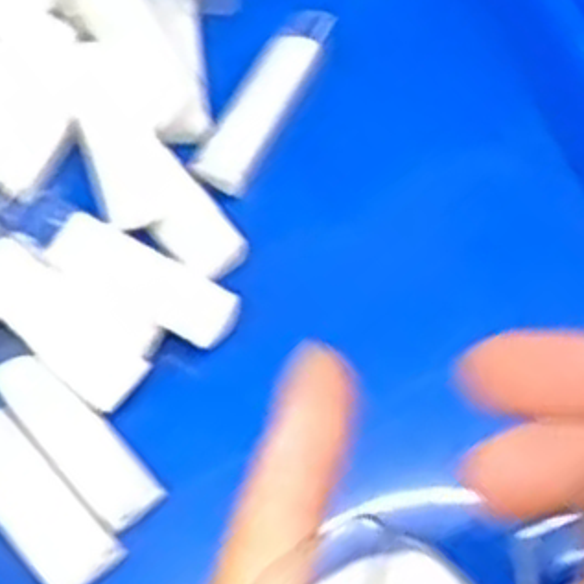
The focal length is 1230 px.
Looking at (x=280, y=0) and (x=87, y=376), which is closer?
(x=87, y=376)

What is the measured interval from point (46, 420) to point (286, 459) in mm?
160

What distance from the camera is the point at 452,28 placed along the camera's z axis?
0.406 m

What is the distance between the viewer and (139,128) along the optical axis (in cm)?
36.9

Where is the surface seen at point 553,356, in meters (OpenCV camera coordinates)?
(0.050, 0.012, 0.237)

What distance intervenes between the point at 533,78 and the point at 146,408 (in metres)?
0.161

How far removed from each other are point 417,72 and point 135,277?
122 mm

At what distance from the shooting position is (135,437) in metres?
0.357

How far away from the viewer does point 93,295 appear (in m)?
0.355

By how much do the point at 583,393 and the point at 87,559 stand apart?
0.512 feet

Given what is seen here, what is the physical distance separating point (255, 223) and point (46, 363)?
0.307 feet

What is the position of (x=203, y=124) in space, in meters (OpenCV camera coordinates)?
(-0.028, -0.053, 0.381)

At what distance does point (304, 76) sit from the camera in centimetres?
38.9

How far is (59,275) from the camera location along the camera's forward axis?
35.5 centimetres

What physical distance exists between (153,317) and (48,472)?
52 mm

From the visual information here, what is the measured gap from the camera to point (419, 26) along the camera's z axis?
408 mm

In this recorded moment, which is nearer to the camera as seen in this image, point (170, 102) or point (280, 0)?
point (170, 102)

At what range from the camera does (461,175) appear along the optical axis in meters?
0.402

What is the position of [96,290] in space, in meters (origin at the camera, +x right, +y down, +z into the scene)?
(-0.057, -0.001, 0.355)

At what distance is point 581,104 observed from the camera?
1.256 feet

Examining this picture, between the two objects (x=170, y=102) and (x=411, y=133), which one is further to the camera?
(x=411, y=133)
